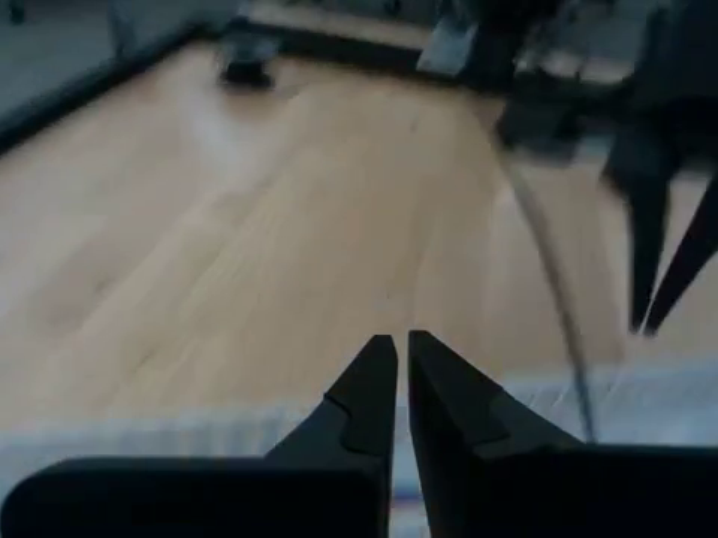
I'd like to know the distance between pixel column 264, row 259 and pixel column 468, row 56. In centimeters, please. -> 39.8 cm.
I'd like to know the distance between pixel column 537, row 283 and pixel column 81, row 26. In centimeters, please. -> 337.2 cm.
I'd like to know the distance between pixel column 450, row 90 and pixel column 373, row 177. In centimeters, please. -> 23.5 cm.
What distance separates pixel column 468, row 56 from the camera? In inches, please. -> 22.4 in.
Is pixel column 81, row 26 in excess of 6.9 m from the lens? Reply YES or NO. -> NO.
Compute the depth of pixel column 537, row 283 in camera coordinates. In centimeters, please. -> 33.0 cm.
